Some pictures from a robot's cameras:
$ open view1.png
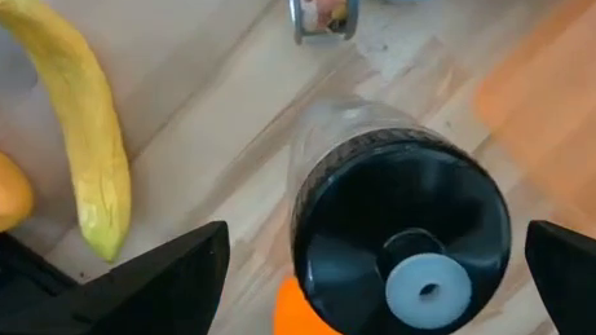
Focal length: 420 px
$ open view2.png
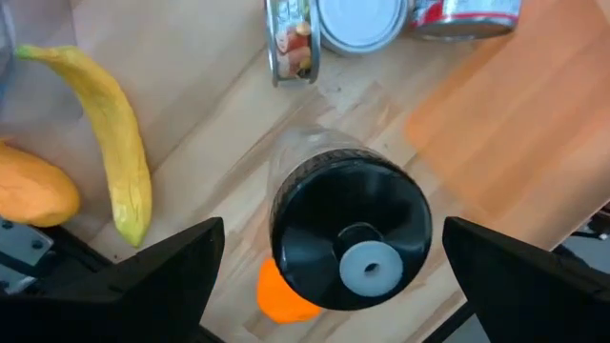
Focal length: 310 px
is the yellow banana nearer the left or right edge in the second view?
Left

